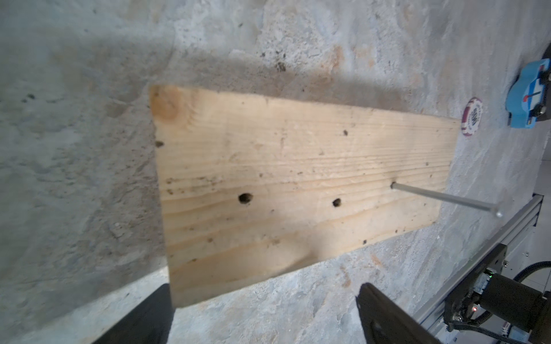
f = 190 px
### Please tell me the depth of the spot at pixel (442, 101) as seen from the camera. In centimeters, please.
About 19.3 cm

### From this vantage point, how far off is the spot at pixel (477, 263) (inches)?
About 13.3 in

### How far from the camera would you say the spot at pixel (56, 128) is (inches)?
About 3.0 in

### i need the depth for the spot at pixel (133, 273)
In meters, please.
About 0.101 m

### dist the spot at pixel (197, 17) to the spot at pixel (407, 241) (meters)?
About 0.271 m

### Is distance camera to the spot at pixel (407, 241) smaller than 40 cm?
Yes

